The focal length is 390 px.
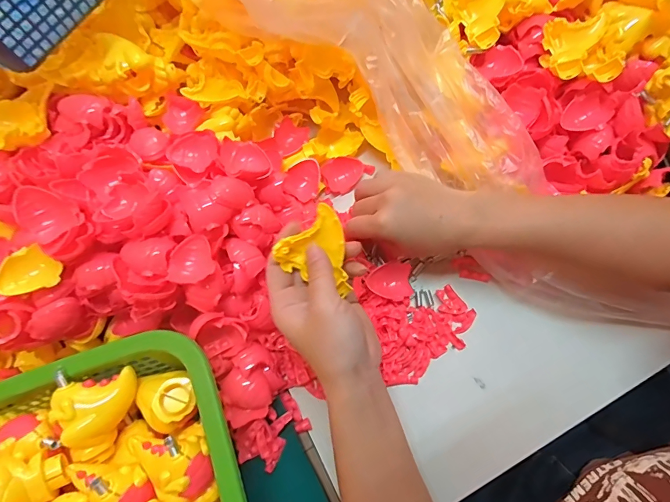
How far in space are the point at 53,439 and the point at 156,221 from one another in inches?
7.27

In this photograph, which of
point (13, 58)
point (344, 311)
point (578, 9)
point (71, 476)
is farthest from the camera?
point (578, 9)

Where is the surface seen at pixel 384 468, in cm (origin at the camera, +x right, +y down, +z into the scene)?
(3.8, 16.0, 28.5)

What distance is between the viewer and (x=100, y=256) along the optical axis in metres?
0.37

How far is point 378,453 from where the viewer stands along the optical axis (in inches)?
11.26

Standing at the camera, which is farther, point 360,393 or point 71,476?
point 71,476

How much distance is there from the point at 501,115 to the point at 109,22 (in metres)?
0.41

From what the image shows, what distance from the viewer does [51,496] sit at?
0.31 metres

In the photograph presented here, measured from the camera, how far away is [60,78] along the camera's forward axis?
40.1cm

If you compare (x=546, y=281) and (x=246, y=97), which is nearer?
(x=546, y=281)

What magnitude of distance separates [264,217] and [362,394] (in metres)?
0.18

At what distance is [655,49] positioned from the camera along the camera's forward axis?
34.0 centimetres

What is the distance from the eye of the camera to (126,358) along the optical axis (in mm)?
347

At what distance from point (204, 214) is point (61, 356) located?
221mm

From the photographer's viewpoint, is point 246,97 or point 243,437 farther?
point 246,97

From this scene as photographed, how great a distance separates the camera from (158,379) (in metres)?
0.36

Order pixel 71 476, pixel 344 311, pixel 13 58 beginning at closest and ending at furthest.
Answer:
pixel 344 311 < pixel 71 476 < pixel 13 58

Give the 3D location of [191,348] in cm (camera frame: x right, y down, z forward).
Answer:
(-11.4, 7.9, 33.0)

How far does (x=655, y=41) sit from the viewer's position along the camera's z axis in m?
0.34

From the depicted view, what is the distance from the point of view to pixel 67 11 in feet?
1.20

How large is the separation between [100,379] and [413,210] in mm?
295

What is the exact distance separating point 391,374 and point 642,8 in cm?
42.2

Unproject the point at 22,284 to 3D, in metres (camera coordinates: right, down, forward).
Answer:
(-0.255, 0.028, 0.351)
